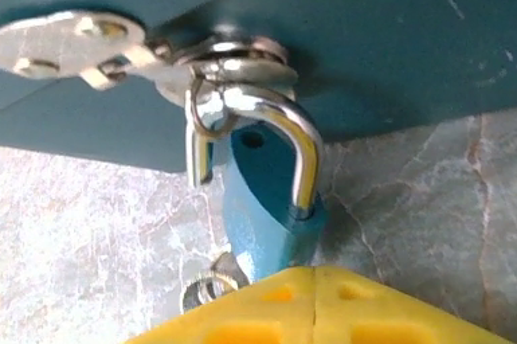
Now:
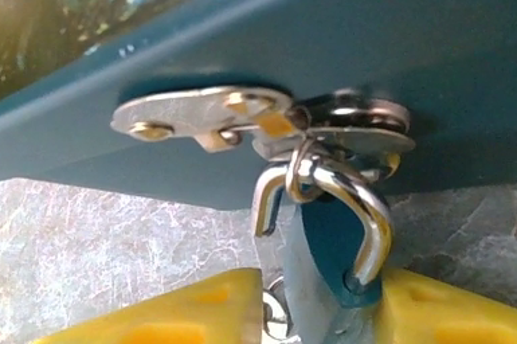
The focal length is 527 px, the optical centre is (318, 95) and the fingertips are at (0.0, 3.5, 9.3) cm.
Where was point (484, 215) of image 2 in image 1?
[438, 141]
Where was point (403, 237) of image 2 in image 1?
[363, 168]
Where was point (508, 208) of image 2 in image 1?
[461, 132]
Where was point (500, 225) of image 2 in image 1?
[453, 149]
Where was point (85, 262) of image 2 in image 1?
[65, 219]
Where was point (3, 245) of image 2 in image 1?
out of view
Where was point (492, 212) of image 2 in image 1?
[446, 137]
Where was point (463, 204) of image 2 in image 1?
[419, 132]
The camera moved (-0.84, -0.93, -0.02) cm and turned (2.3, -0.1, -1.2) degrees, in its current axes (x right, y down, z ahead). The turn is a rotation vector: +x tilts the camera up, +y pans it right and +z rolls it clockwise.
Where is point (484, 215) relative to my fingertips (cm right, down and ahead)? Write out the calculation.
Match in image 1: (438, 141)
Lens distortion: small
Corrected for the turn = (438, 141) rotated by (-2.3, 0.1, 1.2) degrees = (438, 165)
Disparity in y = 165 - 215 = -50 px
Pixels from centre = 165 - 95 = 70 px
Depth = (focal length · move down - pixels from centre · move ahead) / disparity = (527 · (-0.93) - 70 · (-0.02)) / (-50) = (-490.11 - (-1.4)) / (-50) = -488.71 / (-50) = 9.8 cm
Right of the camera = (x - centre x) · depth / focal length = (484 - 318) · 9.8 / 527 = 3.1 cm
Down from the camera = (y - centre y) · depth / focal length = (215 - 95) · 9.8 / 527 = 2.2 cm
Offset = (right, down, depth) - fingertips = (3.1, 2.2, 9.8) - (0.0, 3.5, 9.3) = (3.1, -1.3, 0.5) cm
Would the fingertips close on that exact spot? maybe
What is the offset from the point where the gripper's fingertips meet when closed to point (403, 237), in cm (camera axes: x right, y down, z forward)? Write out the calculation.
Match in image 1: (363, 168)
Lens distortion: small
Corrected for the turn = (363, 168) rotated by (-2.3, 0.1, 1.2) degrees = (362, 191)
Disparity in y = 191 - 237 = -46 px
Pixels from centre = 191 - 95 = 96 px
Depth = (focal length · move down - pixels from centre · move ahead) / disparity = (527 · (-0.93) - 96 · (-0.02)) / (-46) = (-490.11 - (-1.92)) / (-46) = -488.19 / (-46) = 10.6 cm
Right of the camera = (x - centre x) · depth / focal length = (403 - 318) · 10.6 / 527 = 1.7 cm
Down from the camera = (y - centre y) · depth / focal length = (237 - 95) · 10.6 / 527 = 2.9 cm
Offset = (right, down, depth) - fingertips = (1.7, 2.9, 10.6) - (0.0, 3.5, 9.3) = (1.7, -0.6, 1.3) cm
Would the fingertips close on that exact spot? maybe
